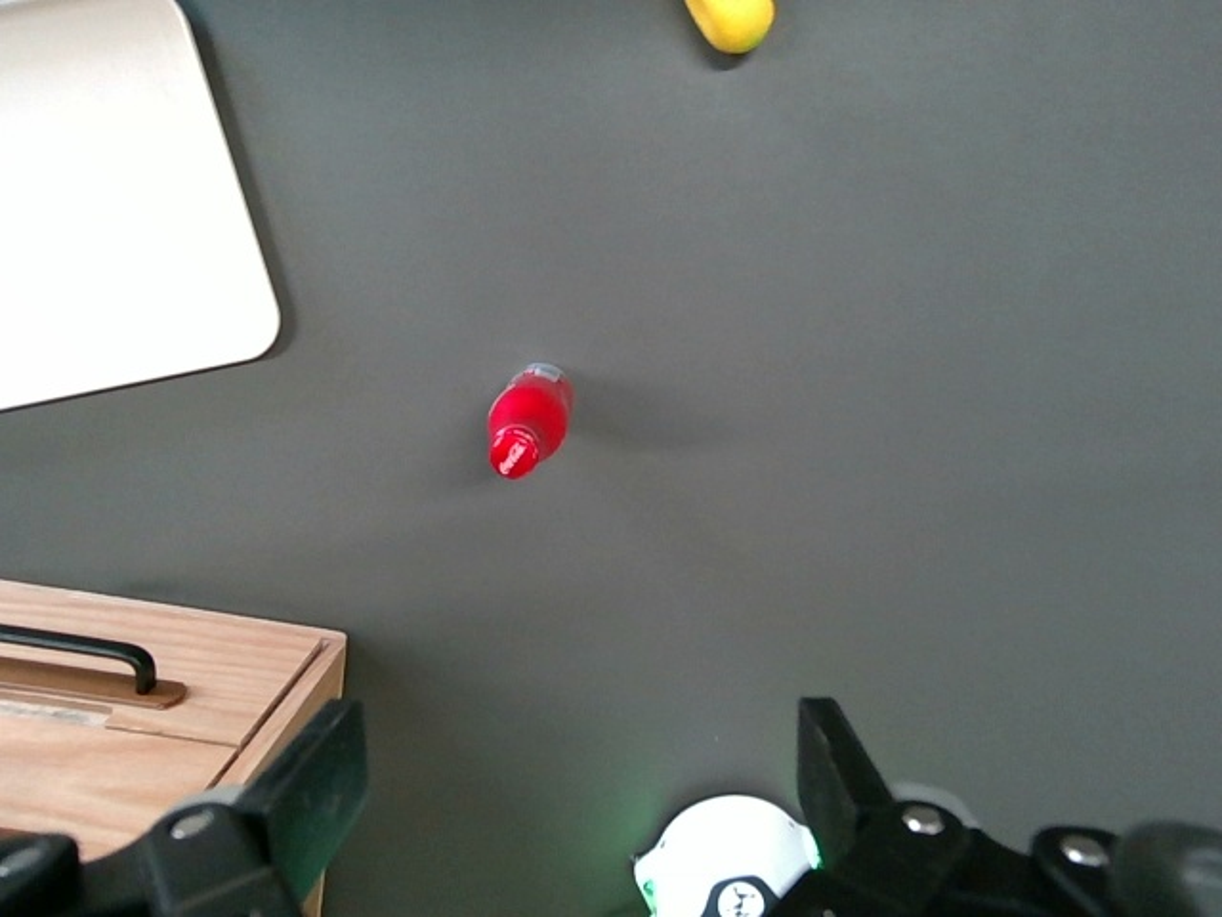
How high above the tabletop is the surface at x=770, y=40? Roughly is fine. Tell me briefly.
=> Relative to the tabletop, the height of the surface at x=770, y=40 is 0 millimetres.
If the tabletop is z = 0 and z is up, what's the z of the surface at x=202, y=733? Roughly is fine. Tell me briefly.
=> Relative to the tabletop, the height of the surface at x=202, y=733 is 132 millimetres.
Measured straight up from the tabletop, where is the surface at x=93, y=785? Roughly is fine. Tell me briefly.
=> The surface at x=93, y=785 is 182 millimetres above the tabletop.
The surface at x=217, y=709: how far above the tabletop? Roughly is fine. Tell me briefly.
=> Measured up from the tabletop, the surface at x=217, y=709 is at 108 millimetres.
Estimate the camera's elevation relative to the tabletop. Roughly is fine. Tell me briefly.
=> The lens's height over the tabletop is 578 millimetres.
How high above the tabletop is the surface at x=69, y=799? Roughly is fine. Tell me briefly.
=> Measured up from the tabletop, the surface at x=69, y=799 is at 192 millimetres.
